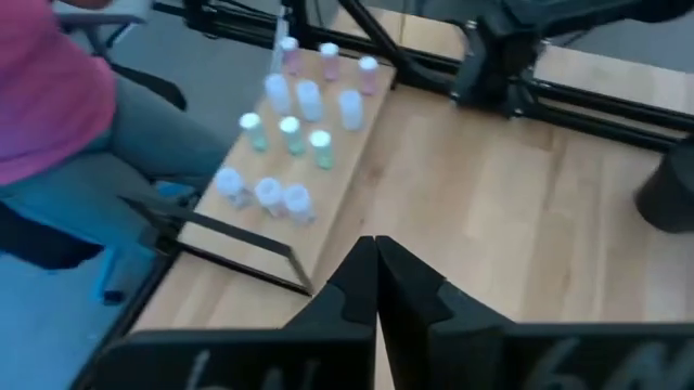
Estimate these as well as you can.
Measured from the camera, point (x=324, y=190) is 0.51 metres away.
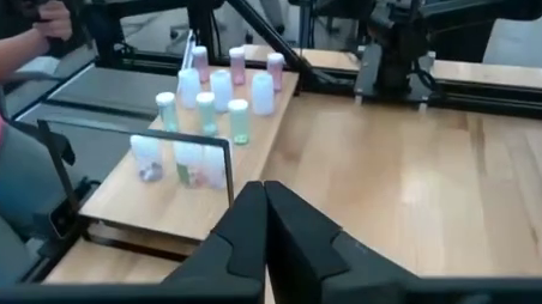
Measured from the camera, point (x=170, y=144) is 0.55 metres away.
